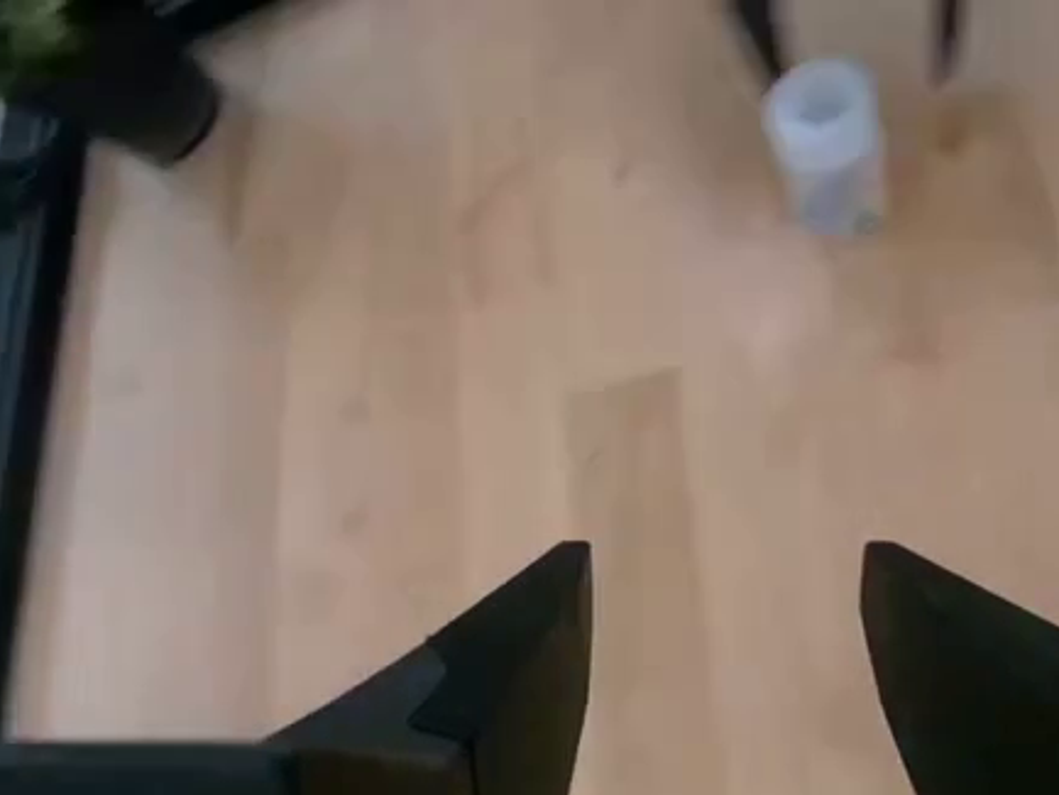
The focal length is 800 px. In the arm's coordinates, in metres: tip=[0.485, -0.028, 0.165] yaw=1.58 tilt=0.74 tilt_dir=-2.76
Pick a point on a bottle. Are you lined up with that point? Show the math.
Bottle: pixel (820, 106)
Where the gripper would land, going straight down: (842, 664)
Gap right in the image: about 0.013 m, ignoring height (the point only appears left of the landing spot because of the viewpoint)
Gap up in the image: about 0.164 m
Image right, in the arm's axes = (cos(yaw), sin(yaw)) = (cos(1.58), sin(1.58)) = (-0.009, 1.000)
Image up, in the arm's axes = (-sin(yaw), cos(yaw)) = (-1.000, -0.009)
Move = gap right * image right + gap up * image up = 0.013 * (-0.009, 1.000) + 0.164 * (-1.000, -0.009) = (-0.164, 0.012) m
Target = tip + move = (0.485, -0.028) + (-0.164, 0.012) = (0.321, -0.016) m
Length of the move = sqrt((-0.164)^2 + 0.012^2) = 0.164 m
Lined up (within 0.02 m)? 0.164 >= 0.02, so no
